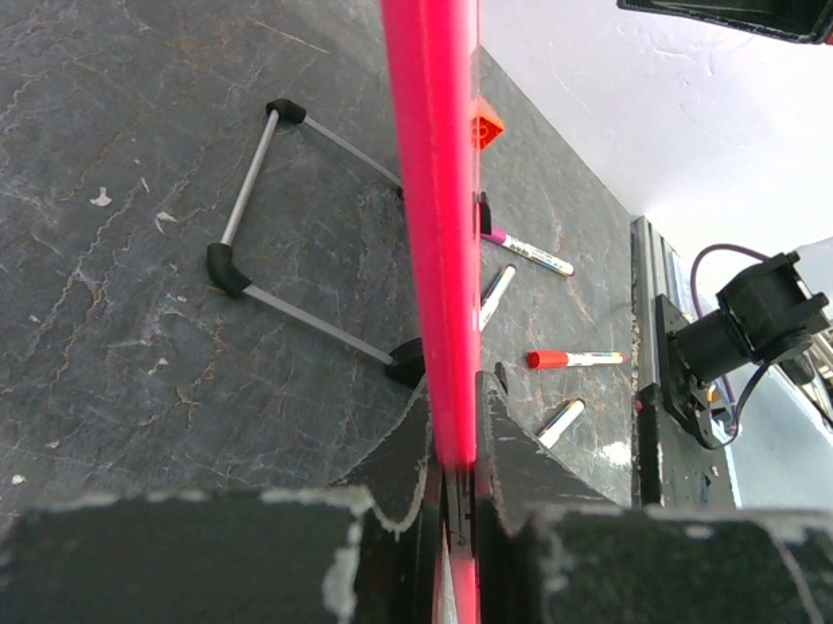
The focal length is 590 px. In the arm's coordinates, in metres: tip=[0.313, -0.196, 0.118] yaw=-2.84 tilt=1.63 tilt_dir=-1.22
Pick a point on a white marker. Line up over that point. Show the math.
White marker: at (505, 275)
Where the gripper would land: (261, 528)
Offset right in the picture ≈ 0.136 m
Offset up in the picture ≈ 0.231 m
Picture right, in the arm's axes = (cos(yaw), sin(yaw)) = (cos(-2.84), sin(-2.84)) = (-0.955, -0.297)
Picture up, in the arm's axes = (-sin(yaw), cos(yaw)) = (0.297, -0.955)
Move = offset right × picture right + offset up × picture up = 0.136 × (-0.955, -0.297) + 0.231 × (0.297, -0.955) = (-0.061, -0.261) m
New position = tip + move = (0.313, -0.196) + (-0.061, -0.261) = (0.252, -0.457) m
Distance to move = √((-0.061)² + (-0.261)²) = 0.268 m
Lined up to begin with (within 0.02 m)? 0.268 ≥ 0.02, so no
